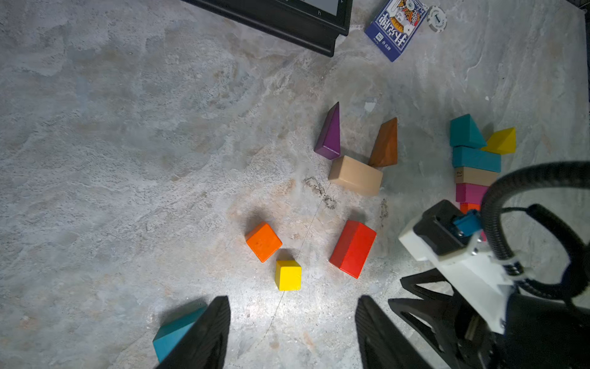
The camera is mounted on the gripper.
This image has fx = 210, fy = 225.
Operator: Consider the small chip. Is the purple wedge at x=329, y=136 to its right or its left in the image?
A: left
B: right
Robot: A: left
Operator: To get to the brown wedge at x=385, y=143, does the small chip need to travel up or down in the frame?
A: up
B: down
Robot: B: down
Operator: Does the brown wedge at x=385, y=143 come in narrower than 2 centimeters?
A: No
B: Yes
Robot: A: No
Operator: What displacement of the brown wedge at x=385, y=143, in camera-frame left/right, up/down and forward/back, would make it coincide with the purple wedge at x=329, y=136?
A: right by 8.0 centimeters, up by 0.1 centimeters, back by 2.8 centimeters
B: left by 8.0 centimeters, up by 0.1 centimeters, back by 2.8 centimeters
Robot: B: left by 8.0 centimeters, up by 0.1 centimeters, back by 2.8 centimeters
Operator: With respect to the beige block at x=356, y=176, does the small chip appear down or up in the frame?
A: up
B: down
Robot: A: up
